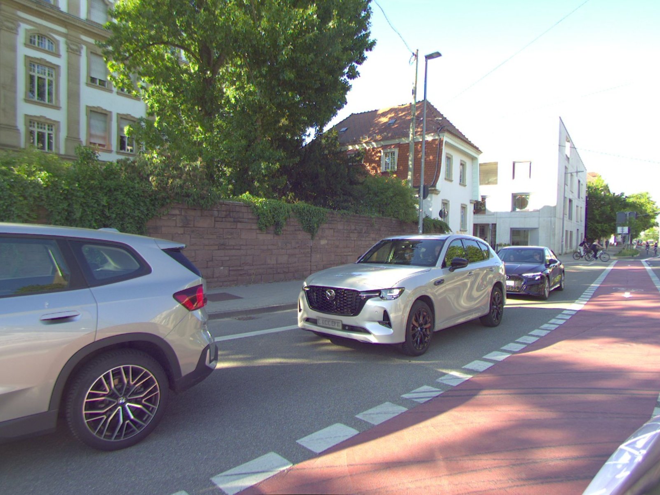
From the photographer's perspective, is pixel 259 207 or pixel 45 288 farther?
pixel 259 207

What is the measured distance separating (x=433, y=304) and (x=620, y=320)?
473 cm

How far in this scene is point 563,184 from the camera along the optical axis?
4430 cm

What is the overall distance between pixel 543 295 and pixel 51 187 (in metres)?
12.3

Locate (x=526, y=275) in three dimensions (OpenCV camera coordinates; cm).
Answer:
(515, 70, 1115)

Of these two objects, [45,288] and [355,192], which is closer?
[45,288]

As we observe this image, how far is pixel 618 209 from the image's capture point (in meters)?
67.7

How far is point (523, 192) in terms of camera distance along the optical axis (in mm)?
44720

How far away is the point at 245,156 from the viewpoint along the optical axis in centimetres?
1470

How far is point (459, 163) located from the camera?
29591 mm

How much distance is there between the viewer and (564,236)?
45.3m

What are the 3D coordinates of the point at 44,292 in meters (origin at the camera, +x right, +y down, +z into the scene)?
(-1.94, 0.29, 2.67)

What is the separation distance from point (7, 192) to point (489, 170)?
46.2 meters

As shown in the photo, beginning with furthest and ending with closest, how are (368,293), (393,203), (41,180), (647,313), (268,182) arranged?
(393,203), (268,182), (647,313), (41,180), (368,293)

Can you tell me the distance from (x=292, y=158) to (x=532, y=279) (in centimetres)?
879

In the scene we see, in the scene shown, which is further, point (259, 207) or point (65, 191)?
point (259, 207)

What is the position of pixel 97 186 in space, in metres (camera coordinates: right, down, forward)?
(-5.28, -1.33, 8.98)

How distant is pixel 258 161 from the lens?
14351 mm

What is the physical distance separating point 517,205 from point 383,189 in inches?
1194

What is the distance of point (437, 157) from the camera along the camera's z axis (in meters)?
26.1

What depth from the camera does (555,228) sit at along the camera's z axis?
42693mm

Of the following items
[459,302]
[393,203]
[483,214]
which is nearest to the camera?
[459,302]

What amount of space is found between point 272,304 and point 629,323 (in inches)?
278
